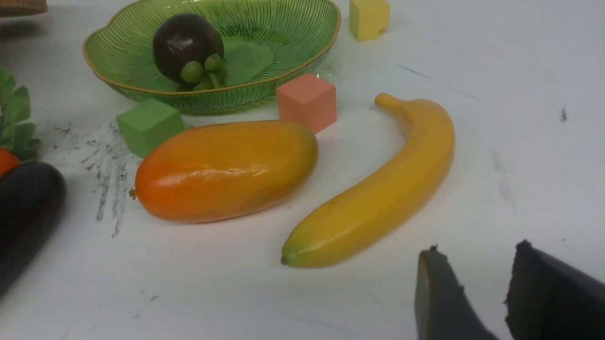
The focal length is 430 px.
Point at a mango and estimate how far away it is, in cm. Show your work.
Position in the image: (227, 170)
Opposite edges: (135, 185), (317, 156)
Size in pixels = sqrt((317 - 135)^2 + (185 - 156)^2) = 184 px
True size ≈ 11.6 cm
Depth = focal length * true size / size in pixels = 430 * 11.6 / 184 = 27.1 cm
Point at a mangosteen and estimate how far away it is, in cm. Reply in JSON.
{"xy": [186, 43], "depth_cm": 36.9}
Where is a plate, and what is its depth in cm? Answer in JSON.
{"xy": [292, 28], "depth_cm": 47.7}
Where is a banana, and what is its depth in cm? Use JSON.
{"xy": [383, 189], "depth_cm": 26.3}
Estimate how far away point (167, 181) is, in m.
0.256
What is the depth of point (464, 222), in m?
0.279
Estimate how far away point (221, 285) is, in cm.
25.4
